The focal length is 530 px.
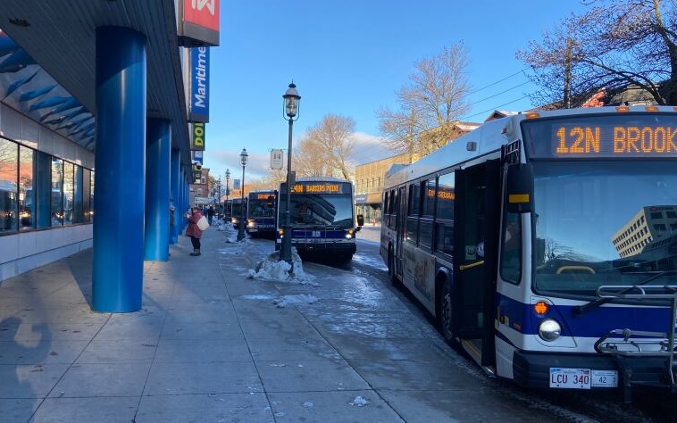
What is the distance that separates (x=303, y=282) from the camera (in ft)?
41.0

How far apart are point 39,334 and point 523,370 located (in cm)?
593

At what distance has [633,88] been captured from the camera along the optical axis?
14.8 meters

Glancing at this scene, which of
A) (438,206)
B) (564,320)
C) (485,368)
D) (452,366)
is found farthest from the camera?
(438,206)

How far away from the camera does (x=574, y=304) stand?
4.40 m

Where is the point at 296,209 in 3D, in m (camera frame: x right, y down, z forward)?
(-1.44, -0.07, 17.87)

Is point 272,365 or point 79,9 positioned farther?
point 79,9

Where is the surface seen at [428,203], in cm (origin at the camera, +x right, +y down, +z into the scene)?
(149, -13, 872)

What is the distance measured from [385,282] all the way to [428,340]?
6095mm

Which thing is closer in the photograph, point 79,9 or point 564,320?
point 564,320

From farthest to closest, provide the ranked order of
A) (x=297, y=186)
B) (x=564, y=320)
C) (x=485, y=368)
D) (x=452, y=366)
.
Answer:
(x=297, y=186)
(x=452, y=366)
(x=485, y=368)
(x=564, y=320)

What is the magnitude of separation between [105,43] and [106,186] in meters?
2.19

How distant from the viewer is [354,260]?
19.9 m

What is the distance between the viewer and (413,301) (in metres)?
11.1

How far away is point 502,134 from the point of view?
532 cm

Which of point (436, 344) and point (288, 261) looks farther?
point (288, 261)

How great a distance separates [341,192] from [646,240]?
44.7 ft

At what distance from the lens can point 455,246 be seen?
20.6 feet

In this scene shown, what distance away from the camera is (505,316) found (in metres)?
4.89

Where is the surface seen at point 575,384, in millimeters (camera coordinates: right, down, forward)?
(1943, 1416, 4294)

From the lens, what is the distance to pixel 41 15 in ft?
25.0

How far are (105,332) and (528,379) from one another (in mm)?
5466

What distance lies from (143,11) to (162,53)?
2.08 m
